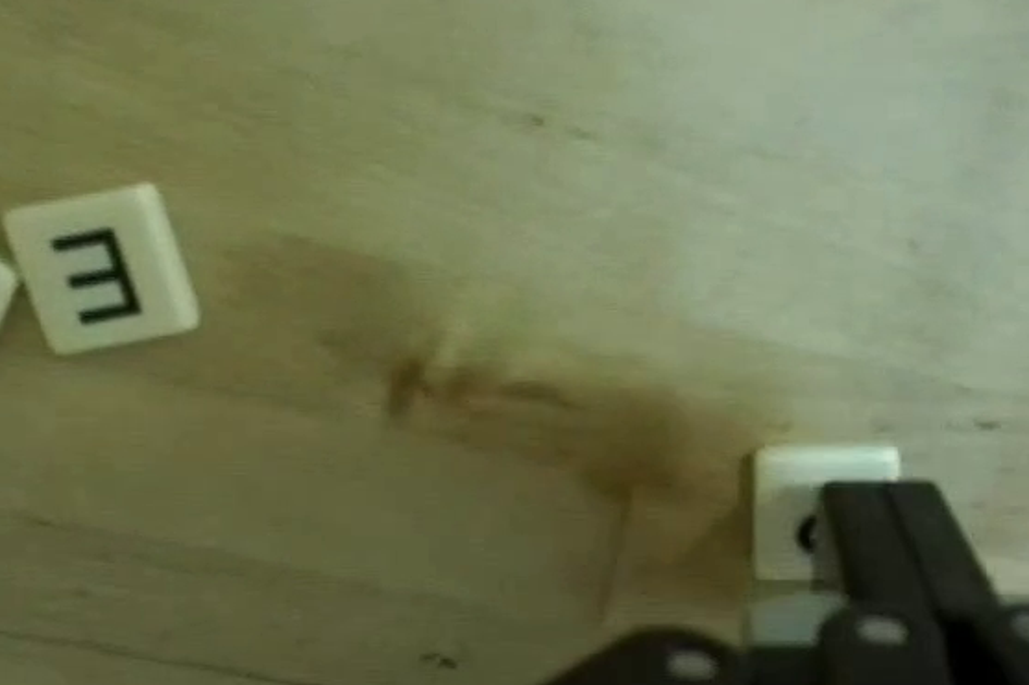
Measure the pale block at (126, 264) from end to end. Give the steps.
True size ≈ 2.0 cm
Edges: (25, 284), (181, 254)
Apparent size = √((181 - 25)² + (284 - 254)²) = 159 px
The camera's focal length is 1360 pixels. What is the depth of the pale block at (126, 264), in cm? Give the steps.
Depth = focal length · true size / apparent size = 1360 · 2.0 / 159 = 17.1 cm
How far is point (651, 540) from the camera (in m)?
0.184
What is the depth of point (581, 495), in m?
0.181
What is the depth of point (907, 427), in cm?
17.7
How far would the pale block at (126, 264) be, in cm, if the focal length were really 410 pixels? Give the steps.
Depth = focal length · true size / apparent size = 410 · 2.0 / 159 = 5.2 cm
